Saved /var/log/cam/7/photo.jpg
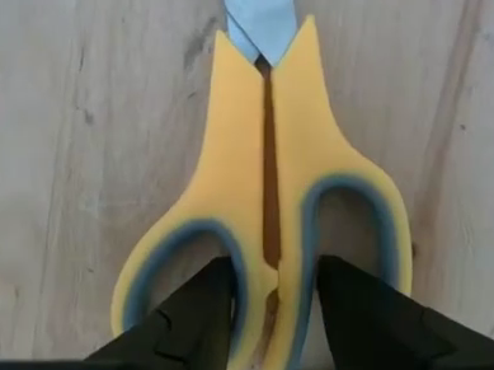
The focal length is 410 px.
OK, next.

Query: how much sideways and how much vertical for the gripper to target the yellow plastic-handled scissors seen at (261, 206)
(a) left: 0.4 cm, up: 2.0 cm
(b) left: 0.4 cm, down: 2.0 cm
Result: (a) left: 0.4 cm, up: 2.0 cm
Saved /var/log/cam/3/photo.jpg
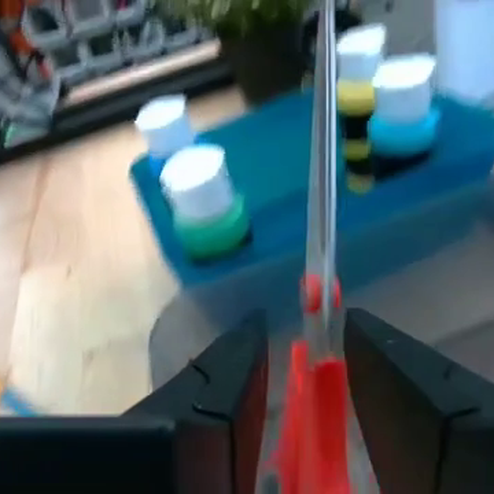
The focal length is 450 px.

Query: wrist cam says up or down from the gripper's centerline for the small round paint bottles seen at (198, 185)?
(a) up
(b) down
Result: (a) up
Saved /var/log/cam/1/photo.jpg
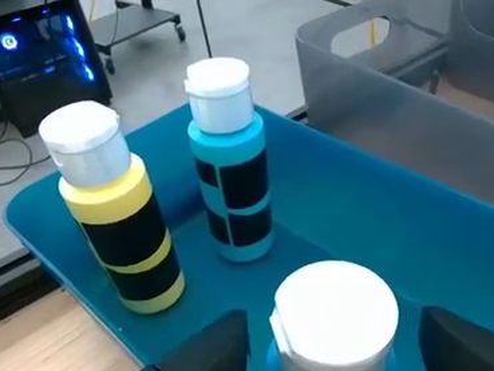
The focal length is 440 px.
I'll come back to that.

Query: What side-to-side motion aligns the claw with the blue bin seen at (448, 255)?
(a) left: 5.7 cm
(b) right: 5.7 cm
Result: (b) right: 5.7 cm
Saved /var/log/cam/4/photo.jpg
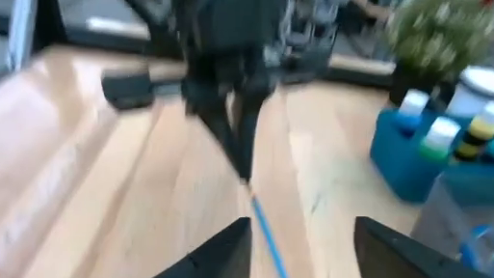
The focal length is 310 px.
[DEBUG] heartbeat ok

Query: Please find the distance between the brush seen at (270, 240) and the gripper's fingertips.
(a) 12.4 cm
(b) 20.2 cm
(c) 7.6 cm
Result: (b) 20.2 cm
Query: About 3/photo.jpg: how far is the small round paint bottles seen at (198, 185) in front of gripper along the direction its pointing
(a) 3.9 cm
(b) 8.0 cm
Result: (b) 8.0 cm
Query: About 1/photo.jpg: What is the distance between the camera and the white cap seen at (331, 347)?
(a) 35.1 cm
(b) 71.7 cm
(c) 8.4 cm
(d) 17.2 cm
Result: (c) 8.4 cm
